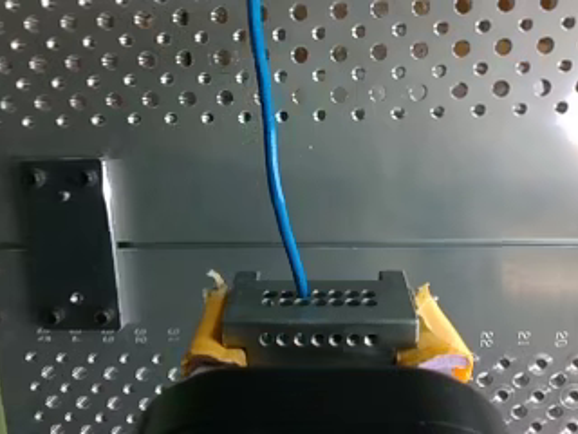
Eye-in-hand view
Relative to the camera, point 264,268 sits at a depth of 12.1 in.
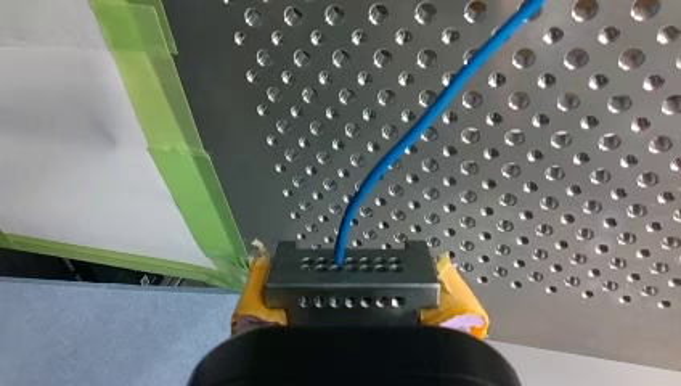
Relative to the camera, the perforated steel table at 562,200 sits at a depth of 10.0 in.
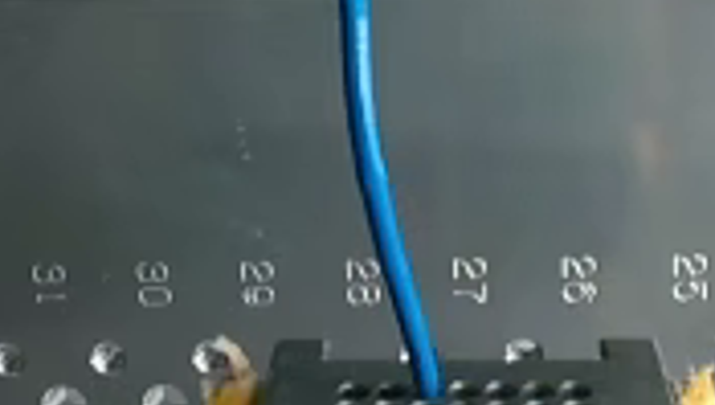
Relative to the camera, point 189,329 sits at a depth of 9.3 in.
